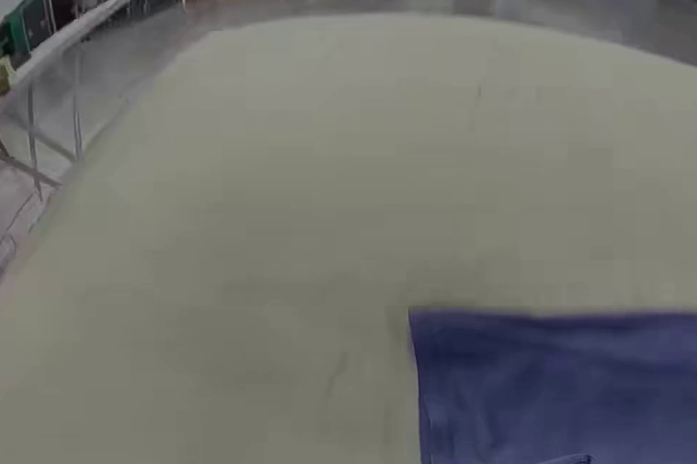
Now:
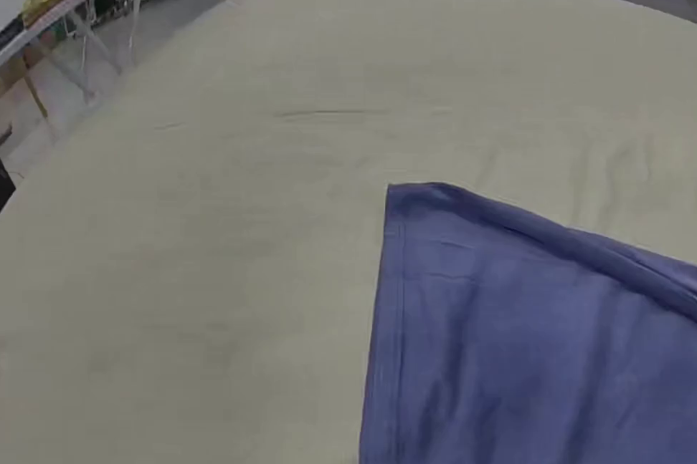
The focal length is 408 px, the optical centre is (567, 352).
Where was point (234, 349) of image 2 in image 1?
out of view
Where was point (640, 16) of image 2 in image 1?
[615, 61]
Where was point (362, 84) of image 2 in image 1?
[313, 224]
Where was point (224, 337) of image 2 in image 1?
out of view
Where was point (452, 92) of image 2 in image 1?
[410, 234]
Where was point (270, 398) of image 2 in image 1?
out of view
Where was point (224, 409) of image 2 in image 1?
out of view
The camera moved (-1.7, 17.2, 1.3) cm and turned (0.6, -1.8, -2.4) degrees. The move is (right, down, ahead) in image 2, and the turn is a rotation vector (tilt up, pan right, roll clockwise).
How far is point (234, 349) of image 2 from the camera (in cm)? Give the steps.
Same point in image 1: out of view, so can't triangulate
Depth: about 21.1 cm
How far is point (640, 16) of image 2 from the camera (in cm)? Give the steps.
Same point in image 1: (615, 61)
Lens distortion: too large to triangulate
Depth: about 76.9 cm
